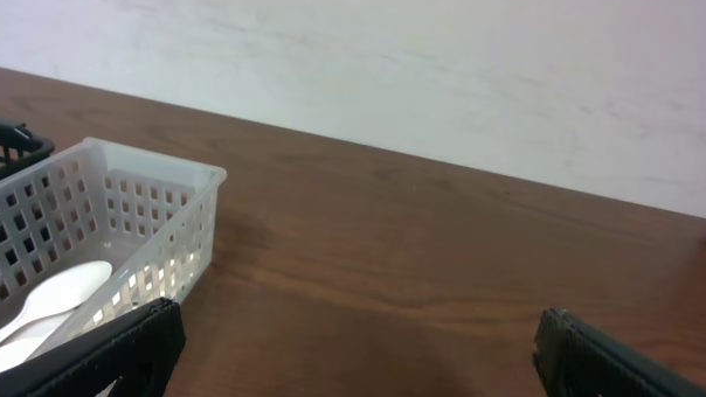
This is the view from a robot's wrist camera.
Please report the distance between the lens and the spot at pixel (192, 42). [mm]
The depth is 554mm.
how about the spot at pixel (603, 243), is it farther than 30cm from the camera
yes
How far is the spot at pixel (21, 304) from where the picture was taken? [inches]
Approximately 10.6in.
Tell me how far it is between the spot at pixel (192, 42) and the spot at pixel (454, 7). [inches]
Close to 14.7in.
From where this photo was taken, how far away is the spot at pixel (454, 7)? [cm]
Approximately 49.2cm.
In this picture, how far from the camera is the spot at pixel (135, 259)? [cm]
Somewhere near 21.3cm.
